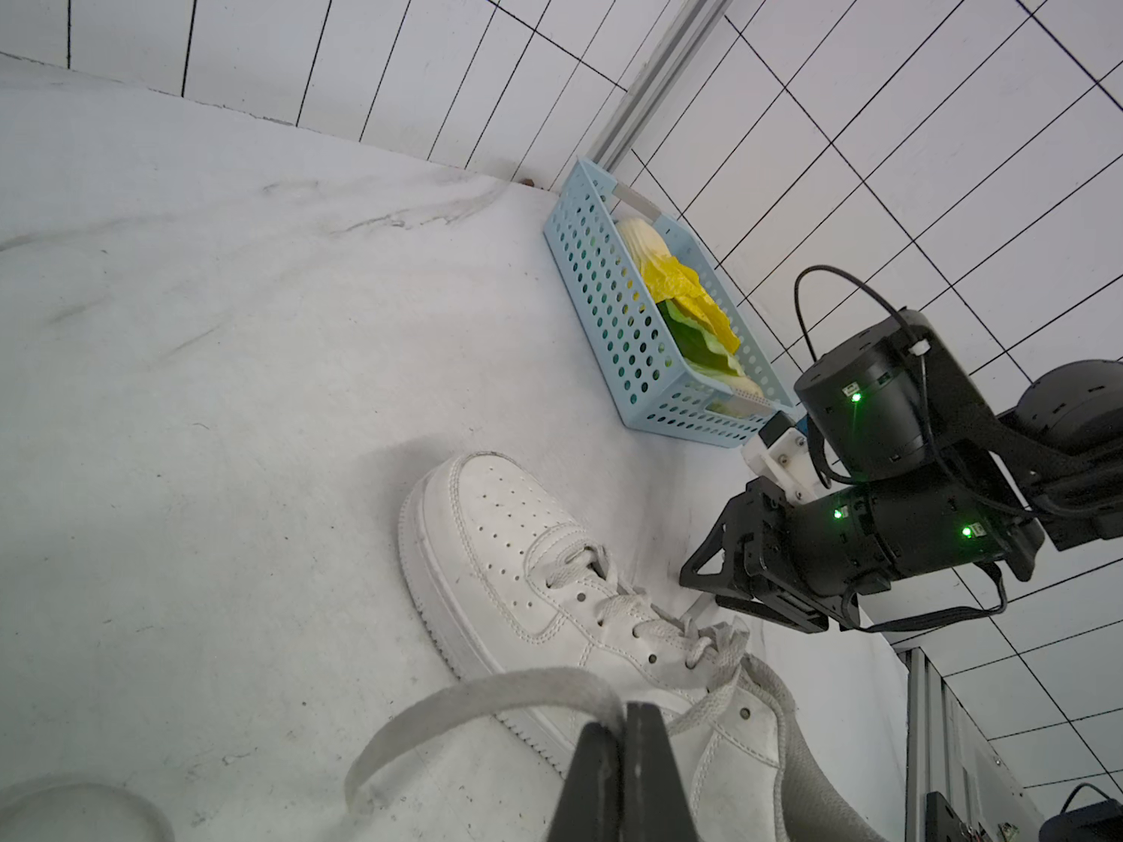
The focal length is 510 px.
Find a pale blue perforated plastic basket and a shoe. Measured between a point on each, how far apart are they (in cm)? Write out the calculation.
Pale blue perforated plastic basket: pixel (675, 402), depth: about 43.1 cm
Shoe: pixel (525, 602), depth: about 21.6 cm
Difference across the image: about 14.1 cm
Depth difference = 43.1 - 21.6 = 21.5 cm
Total distance = sqrt(difference across the image^2 + depth difference^2) = sqrt(14.1^2 + 21.5^2) = 25.7 cm
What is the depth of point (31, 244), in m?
0.216
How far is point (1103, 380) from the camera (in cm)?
22.6
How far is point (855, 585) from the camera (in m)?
0.270
